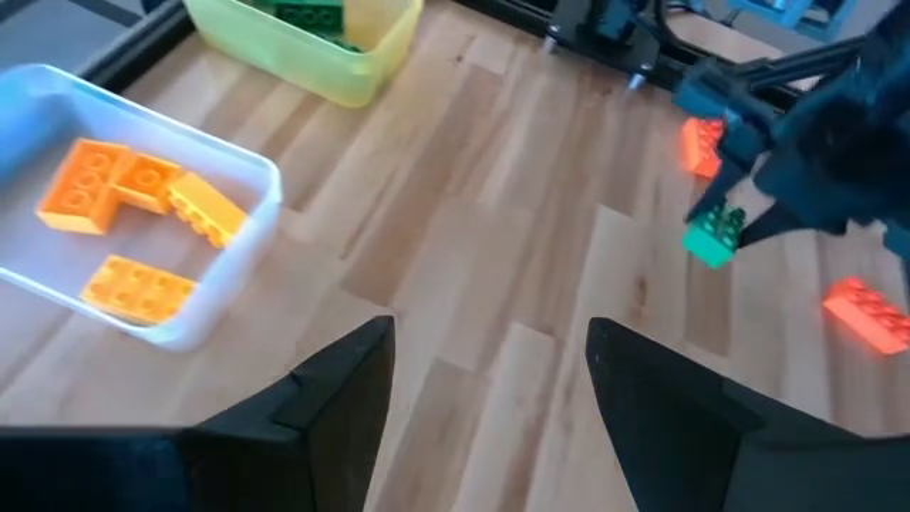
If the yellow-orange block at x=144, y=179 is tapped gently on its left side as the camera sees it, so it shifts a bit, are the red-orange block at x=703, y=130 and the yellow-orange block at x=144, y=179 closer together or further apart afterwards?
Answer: Closer together
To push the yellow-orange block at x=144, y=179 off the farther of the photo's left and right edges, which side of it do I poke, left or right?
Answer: Left
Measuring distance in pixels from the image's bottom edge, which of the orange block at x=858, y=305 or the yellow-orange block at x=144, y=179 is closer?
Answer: The orange block
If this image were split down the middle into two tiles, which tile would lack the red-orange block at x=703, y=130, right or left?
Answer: Left
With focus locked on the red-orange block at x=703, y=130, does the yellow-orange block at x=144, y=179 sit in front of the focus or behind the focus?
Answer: In front of the focus
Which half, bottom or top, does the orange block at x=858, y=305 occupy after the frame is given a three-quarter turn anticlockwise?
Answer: Bottom
